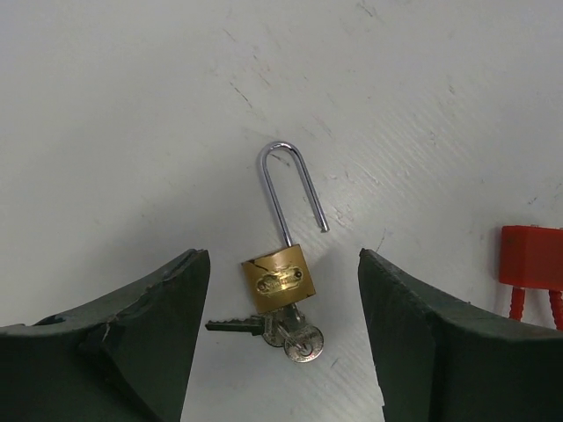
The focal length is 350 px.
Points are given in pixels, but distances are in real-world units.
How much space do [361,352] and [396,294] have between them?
89 millimetres

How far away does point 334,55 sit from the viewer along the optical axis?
0.614ft

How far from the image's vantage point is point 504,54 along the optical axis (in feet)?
0.638

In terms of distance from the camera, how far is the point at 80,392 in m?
0.062

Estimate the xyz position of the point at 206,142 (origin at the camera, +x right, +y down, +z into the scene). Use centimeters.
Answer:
(-3.9, -3.7, 17.7)

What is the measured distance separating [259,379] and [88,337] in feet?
0.408

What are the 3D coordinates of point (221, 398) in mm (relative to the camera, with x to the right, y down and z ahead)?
(-29, 89, 165)

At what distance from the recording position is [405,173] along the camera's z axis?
183 mm

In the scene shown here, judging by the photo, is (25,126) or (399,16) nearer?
(25,126)

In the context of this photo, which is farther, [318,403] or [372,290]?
[318,403]

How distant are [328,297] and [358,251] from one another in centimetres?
2.8

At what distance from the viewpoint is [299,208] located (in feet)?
0.581

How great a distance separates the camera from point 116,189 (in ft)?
0.562

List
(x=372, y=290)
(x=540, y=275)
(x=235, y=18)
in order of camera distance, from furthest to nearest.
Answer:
(x=235, y=18), (x=540, y=275), (x=372, y=290)

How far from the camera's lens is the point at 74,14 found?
0.587 ft

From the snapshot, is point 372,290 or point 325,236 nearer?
point 372,290

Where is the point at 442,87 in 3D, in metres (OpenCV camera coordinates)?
(0.089, -0.070, 0.190)

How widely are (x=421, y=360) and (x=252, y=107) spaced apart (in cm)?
14.4

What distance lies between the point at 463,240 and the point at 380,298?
95 millimetres

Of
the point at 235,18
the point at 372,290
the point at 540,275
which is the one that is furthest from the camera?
the point at 235,18

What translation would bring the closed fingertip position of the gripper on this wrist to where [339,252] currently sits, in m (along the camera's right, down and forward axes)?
(0.029, 0.001, 0.027)

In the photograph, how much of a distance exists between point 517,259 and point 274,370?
5.19 inches

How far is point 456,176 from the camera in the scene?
0.185 metres

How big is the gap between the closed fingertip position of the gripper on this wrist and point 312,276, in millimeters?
32

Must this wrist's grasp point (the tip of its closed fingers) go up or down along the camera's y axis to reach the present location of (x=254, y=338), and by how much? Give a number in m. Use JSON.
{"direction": "down", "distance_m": 0.043}

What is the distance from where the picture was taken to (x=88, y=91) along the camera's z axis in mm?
175

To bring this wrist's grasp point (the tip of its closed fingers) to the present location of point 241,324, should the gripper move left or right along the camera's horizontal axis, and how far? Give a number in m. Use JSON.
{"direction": "left", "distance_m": 0.020}
